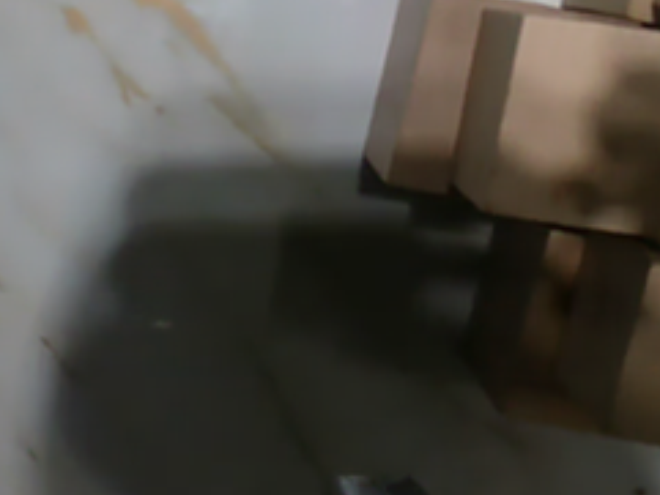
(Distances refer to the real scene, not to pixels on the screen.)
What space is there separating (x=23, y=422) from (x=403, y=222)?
151mm

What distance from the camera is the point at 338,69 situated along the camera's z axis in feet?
1.358

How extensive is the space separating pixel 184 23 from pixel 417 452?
0.561ft

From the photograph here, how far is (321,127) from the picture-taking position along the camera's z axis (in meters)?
0.418

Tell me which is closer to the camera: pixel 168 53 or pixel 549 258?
pixel 549 258

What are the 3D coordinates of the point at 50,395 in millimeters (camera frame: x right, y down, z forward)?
(-98, 53, 430)

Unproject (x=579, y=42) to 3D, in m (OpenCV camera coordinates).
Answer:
(0.059, -0.050, 0.309)

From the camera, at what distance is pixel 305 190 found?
422 millimetres

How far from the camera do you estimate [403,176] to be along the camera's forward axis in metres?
0.361

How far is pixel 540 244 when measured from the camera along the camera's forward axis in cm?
37.7

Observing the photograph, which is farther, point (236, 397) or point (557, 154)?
point (236, 397)

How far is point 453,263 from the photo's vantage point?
43.3 cm

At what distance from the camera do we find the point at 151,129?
1.354 feet

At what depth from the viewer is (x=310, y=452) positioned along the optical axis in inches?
17.45

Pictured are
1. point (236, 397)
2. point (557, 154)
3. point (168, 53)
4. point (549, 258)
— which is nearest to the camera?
point (557, 154)

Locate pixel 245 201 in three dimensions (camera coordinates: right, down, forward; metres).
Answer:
(-0.029, -0.016, 0.421)

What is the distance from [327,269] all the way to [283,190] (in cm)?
3.2

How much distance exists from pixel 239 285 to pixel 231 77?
72 mm

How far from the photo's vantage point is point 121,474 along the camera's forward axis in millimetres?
439

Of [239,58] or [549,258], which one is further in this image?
[239,58]

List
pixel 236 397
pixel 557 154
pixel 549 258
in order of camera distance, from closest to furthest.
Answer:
pixel 557 154 → pixel 549 258 → pixel 236 397

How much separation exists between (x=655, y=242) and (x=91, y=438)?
20.8 cm

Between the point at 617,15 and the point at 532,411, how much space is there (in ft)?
0.386
